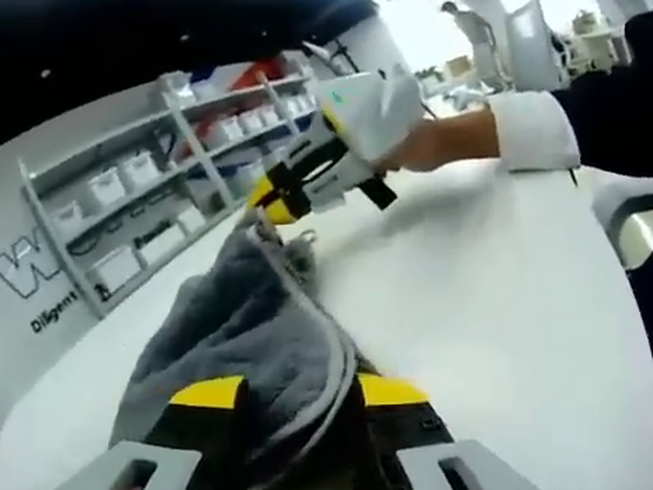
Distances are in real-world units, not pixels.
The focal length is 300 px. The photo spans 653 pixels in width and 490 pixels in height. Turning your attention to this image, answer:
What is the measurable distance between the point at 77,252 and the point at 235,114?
2.830m

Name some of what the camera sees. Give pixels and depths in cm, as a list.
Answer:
- grey towel [238, 332]: 18.2 cm
- white desk [513, 332]: 11.7 cm

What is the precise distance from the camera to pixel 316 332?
148mm

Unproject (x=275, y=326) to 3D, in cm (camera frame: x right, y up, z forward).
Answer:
(-3.0, -4.9, 17.4)

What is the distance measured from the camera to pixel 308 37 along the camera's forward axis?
4.684 m

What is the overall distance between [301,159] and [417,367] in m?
0.217

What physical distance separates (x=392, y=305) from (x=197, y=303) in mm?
133

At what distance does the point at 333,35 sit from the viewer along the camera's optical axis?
511.9 centimetres

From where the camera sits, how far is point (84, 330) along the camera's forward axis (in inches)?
73.51

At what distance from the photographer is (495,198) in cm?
23.2

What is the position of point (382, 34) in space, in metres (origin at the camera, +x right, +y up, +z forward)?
(1.238, 4.128, 4.731)

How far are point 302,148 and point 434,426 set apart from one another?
26.1 cm

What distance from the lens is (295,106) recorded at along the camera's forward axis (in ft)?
13.110

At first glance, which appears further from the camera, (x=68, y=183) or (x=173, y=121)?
(x=173, y=121)

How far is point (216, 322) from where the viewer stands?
192 mm

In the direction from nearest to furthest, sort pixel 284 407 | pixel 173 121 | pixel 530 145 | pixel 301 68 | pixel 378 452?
pixel 378 452
pixel 284 407
pixel 530 145
pixel 173 121
pixel 301 68

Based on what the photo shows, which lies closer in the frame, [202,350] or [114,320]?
[202,350]

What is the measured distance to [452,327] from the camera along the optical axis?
143 mm
